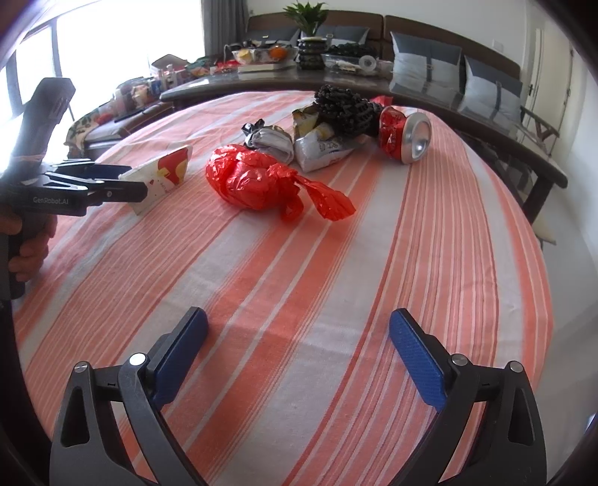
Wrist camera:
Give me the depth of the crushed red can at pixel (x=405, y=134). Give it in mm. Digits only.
183
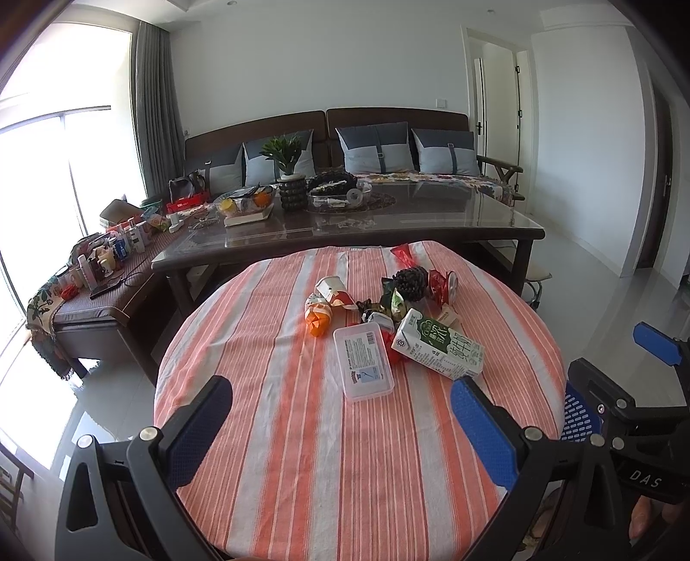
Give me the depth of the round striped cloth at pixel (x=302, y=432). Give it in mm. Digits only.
271
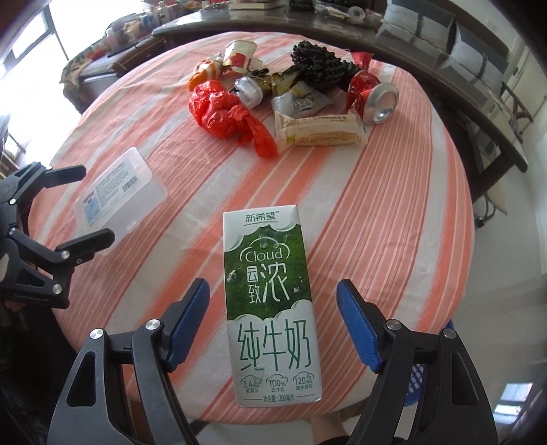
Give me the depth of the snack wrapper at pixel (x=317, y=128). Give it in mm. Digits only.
173
